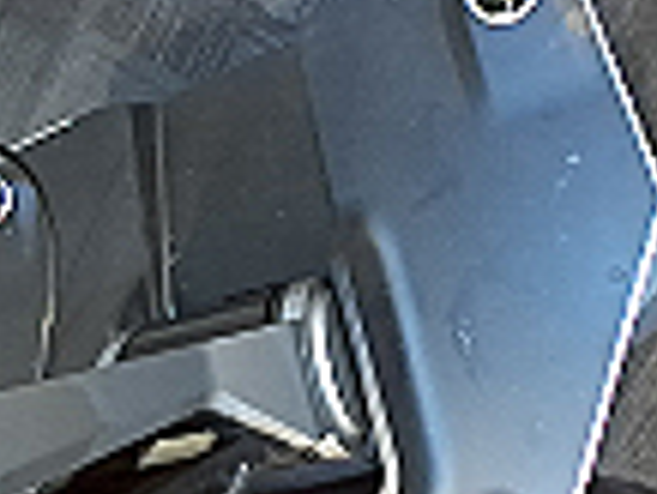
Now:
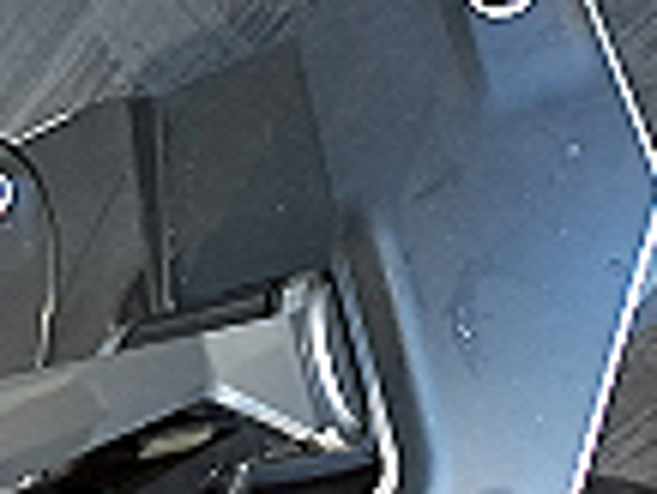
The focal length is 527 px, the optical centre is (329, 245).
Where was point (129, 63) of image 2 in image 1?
hidden
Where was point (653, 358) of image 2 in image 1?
out of view
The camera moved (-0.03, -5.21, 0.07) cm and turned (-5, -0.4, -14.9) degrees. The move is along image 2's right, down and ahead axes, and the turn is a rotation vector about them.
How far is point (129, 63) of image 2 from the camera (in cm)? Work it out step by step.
Same point in image 1: hidden, so can't triangulate
Depth by eye ≈ 84.0 cm
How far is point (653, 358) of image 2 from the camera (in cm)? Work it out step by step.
Same point in image 1: out of view, so can't triangulate
Depth by eye ≈ 60.6 cm
